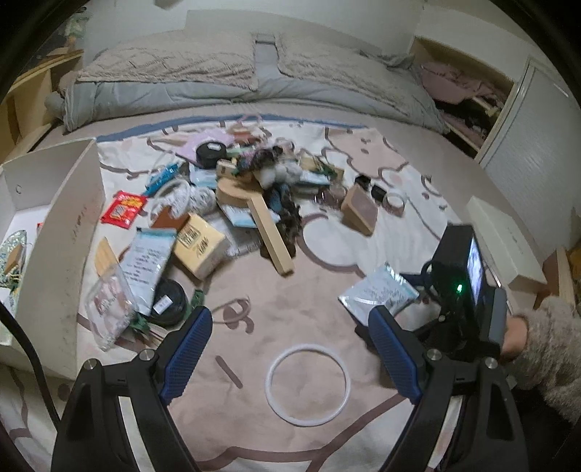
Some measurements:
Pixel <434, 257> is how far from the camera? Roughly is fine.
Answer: Roughly 6 inches.
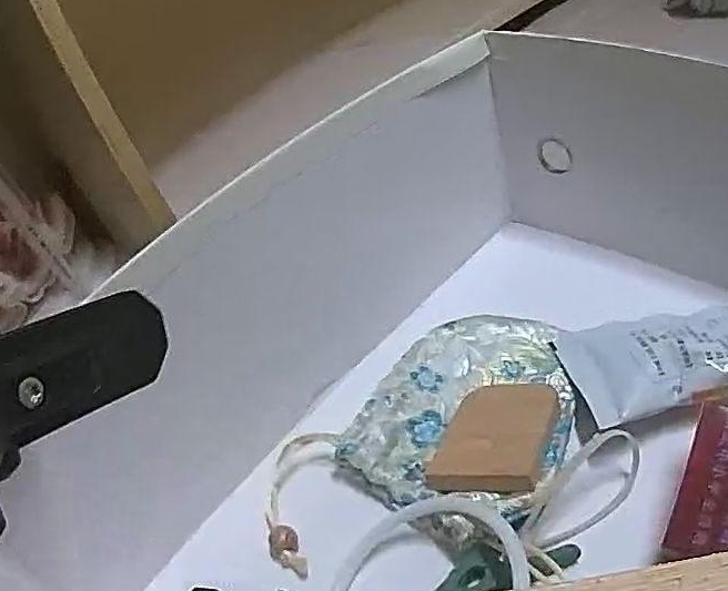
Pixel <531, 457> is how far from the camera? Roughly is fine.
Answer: Roughly 9 inches.
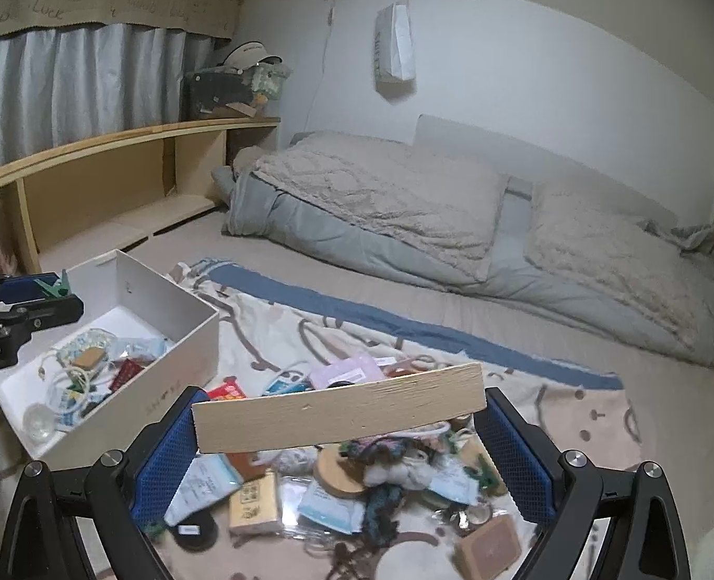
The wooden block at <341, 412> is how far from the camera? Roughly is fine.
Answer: Roughly 4 inches.
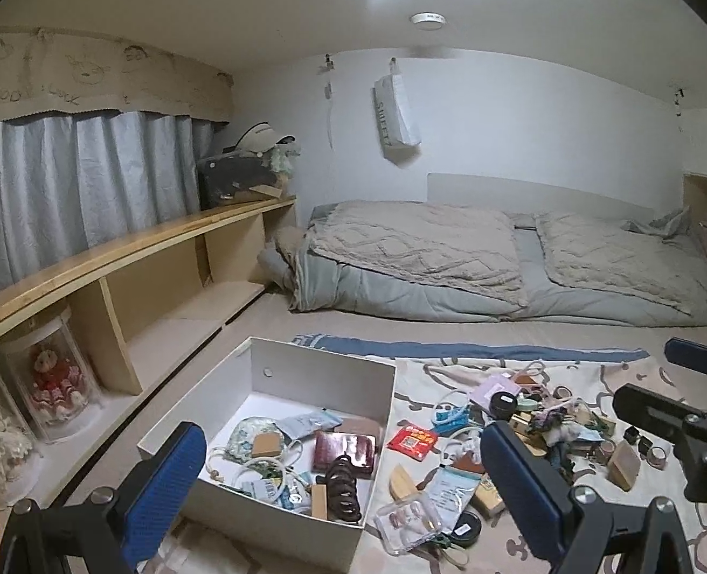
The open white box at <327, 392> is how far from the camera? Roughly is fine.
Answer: Roughly 22 inches.
